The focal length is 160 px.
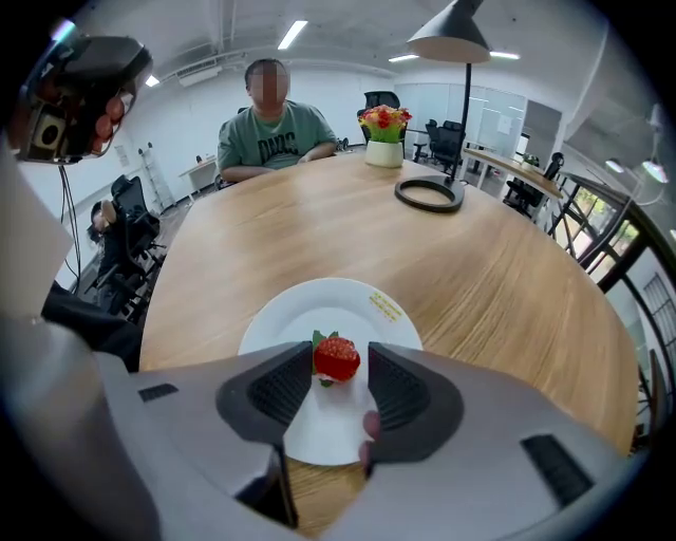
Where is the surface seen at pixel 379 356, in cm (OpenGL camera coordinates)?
(2.6, -5.8, -9.4)

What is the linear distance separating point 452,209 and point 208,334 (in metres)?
0.42

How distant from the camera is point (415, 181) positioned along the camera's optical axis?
0.34 m

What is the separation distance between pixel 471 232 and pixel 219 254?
1.380 ft

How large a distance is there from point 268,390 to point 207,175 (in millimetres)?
4956

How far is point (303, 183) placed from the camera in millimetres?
392

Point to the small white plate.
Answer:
(317, 305)

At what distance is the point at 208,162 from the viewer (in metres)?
2.69

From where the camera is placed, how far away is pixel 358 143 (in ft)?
15.13

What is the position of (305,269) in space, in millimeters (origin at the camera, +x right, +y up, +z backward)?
(-41, -3, -188)

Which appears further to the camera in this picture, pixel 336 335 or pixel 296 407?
pixel 336 335

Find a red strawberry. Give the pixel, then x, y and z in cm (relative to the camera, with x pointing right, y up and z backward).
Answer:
[337, 356], at (-0.2, -6.2, -10.2)

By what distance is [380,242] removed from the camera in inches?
8.41

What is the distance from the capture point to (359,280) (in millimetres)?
173

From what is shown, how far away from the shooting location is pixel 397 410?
68 mm

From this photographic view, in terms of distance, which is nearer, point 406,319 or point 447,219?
point 406,319

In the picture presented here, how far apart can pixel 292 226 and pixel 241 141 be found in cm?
73.3

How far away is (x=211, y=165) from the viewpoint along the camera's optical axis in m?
2.87

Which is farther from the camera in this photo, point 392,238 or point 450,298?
point 392,238
